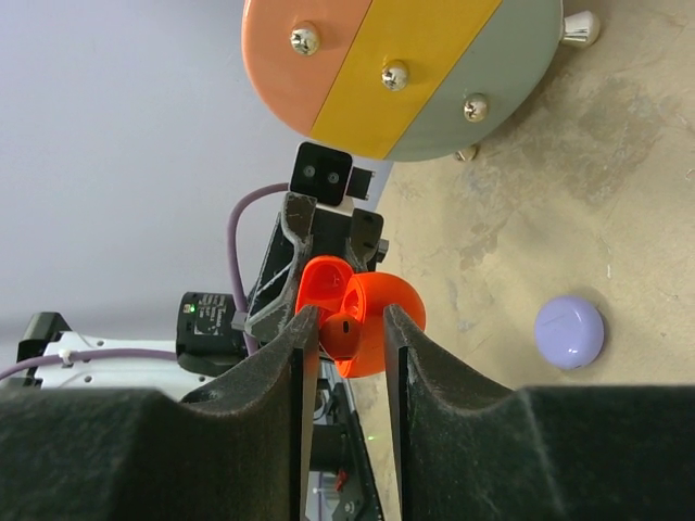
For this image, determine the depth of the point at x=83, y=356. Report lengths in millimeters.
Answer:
Approx. 379 mm
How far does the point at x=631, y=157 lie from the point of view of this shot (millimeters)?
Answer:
Approx. 279 mm
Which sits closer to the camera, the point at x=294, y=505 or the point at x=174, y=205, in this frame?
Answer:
The point at x=294, y=505
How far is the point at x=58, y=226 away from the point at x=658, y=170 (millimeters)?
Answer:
Approx. 768 mm
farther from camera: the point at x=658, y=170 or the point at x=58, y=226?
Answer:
The point at x=58, y=226
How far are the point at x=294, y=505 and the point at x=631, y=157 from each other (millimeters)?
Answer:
Approx. 298 mm
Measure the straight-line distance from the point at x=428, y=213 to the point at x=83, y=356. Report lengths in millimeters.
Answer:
Approx. 394 mm
